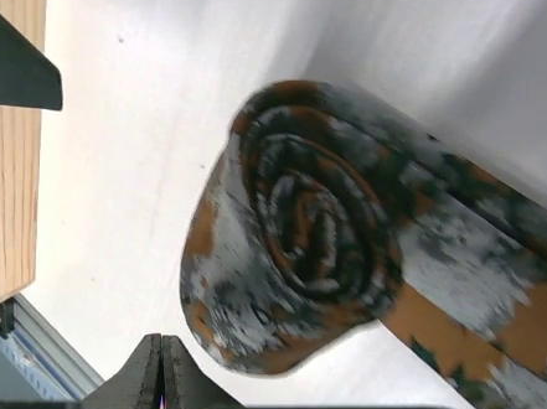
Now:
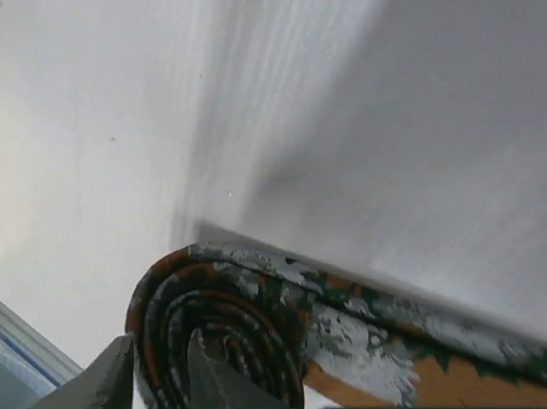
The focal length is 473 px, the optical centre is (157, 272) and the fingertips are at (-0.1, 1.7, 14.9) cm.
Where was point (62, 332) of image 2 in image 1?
[100, 350]
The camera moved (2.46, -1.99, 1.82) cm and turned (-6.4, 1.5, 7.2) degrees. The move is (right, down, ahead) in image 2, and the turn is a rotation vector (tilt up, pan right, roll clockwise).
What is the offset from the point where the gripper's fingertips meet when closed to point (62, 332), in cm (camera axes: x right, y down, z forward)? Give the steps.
Match in image 1: (100, 350)
Lens distortion: small
With the camera's turn undone = (100, 350) rotated by (6.4, -1.5, -7.2) degrees = (95, 304)
Shift in x = 95 - 62 = 33 px
Pixels from centre = 95 - 157 = -62 px
Depth = (focal length * move right - pixels from centre * move ahead) / shift = (473 * 2.46 - (-62) * 1.82) / 33 = (1163.58 - (-112.84)) / 33 = 1276.42 / 33 = 38.7 cm
Right of the camera = (x - centre x) * depth / focal length = (62 - 157) * 38.7 / 473 = -7.8 cm
Down from the camera = (y - centre y) * depth / focal length = (332 - 272) * 38.7 / 473 = 4.9 cm
From the fingertips = (right, down, depth) - fingertips = (-7.8, 4.9, 38.7) - (-0.1, 1.7, 14.9) = (-7.7, 3.2, 23.8) cm
Is that point where the fingertips would close? no
